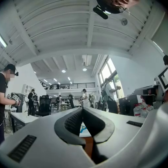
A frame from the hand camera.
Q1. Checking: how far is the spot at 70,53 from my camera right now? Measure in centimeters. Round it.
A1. 150 centimeters

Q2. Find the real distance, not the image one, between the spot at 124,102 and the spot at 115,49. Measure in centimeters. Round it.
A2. 208 centimeters

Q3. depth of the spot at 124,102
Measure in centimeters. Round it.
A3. 157 centimeters

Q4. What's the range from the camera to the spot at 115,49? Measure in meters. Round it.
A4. 1.54 meters

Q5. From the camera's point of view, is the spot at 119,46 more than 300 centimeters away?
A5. no

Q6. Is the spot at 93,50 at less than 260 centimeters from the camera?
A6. yes

